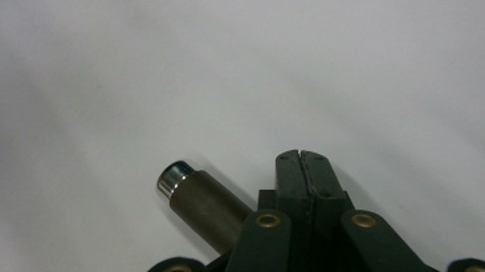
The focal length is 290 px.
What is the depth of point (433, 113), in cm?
11.8
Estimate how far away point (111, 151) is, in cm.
13.3
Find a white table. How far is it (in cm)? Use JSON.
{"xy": [424, 98], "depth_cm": 12.1}
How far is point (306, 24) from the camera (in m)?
0.15
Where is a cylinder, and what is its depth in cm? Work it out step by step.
Position in the image: (203, 203)
Edges: (187, 223), (220, 181)
Apparent size = sqrt((220 - 187)**2 + (223 - 181)**2) = 53 px
Physical size ~ 1.6 cm
Distance = focal length * physical size / apparent size = 290 * 1.6 / 53 = 8.8 cm
